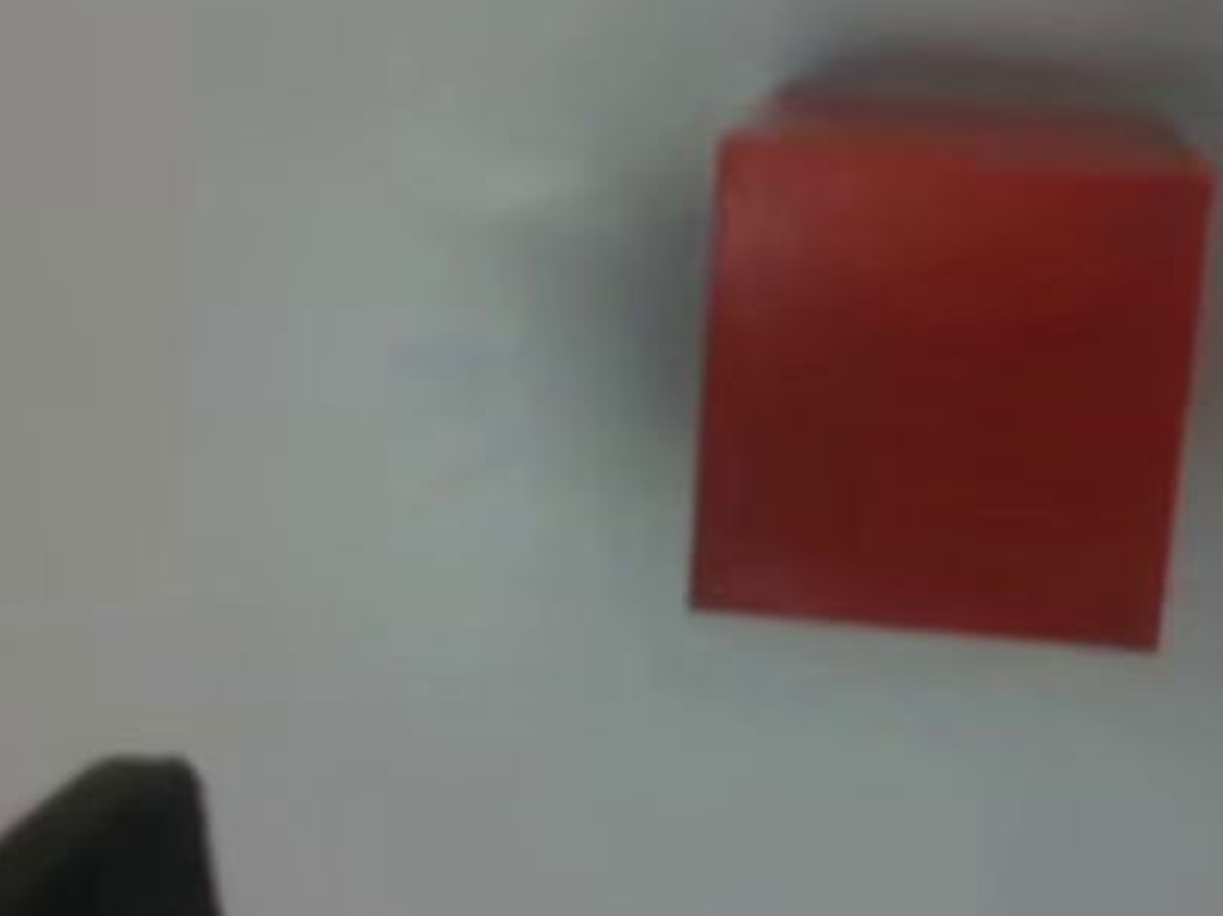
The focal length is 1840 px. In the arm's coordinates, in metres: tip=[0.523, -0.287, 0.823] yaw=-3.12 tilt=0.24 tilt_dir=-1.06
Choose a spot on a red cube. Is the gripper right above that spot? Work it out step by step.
Red cube: at (938, 391)
Spot straight below the gripper: (877, 652)
Offset right in the picture ≈ 0.004 m
Offset up in the picture ≈ 0.022 m
Picture right, in the arm's axes = (cos(yaw), sin(yaw)) = (cos(-3.12), sin(-3.12)) = (-1.000, -0.022)
Picture up, in the arm's axes = (-sin(yaw), cos(yaw)) = (0.022, -1.000)
Move = offset right × picture right + offset up × picture up = 0.004 × (-1.000, -0.022) + 0.022 × (0.022, -1.000) = (-0.004, -0.022) m
Goal = tip + move = (0.523, -0.287) + (-0.004, -0.022) = (0.519, -0.309) m
Distance to move = √((-0.004)² + (-0.022)²) = 0.022 m
Lined up (within 0.02 m)? 0.022 ≥ 0.02, so no
